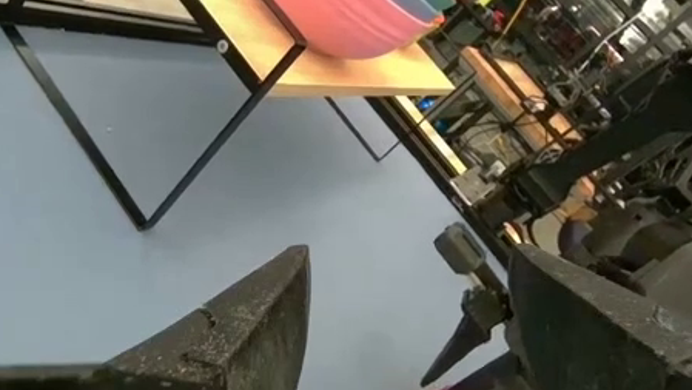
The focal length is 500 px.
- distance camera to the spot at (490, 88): 1.75 metres
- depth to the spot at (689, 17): 2.97 metres
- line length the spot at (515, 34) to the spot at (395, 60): 3.02 metres
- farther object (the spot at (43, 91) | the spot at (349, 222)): The spot at (349, 222)
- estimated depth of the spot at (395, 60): 0.51 metres
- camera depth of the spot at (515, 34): 3.19 metres
